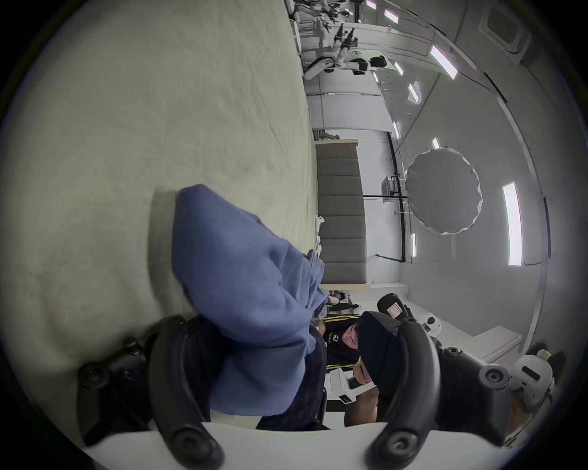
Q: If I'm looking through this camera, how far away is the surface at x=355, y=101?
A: about 2.50 meters
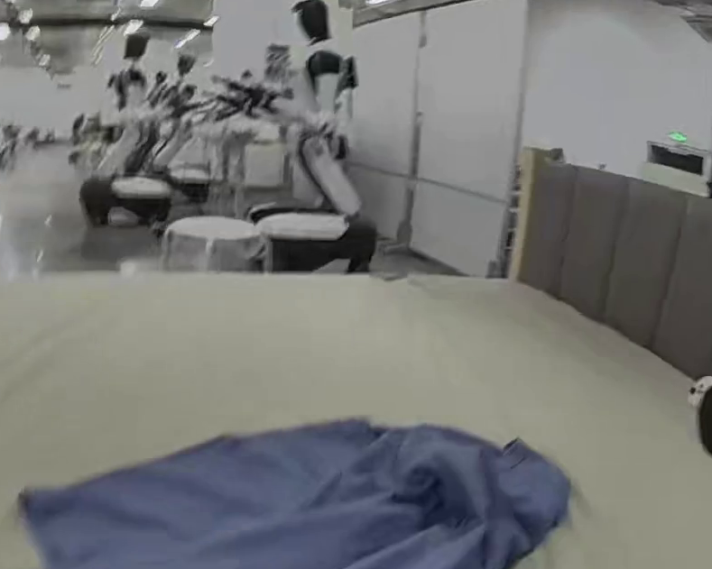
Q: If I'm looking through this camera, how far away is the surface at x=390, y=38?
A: about 3.89 meters
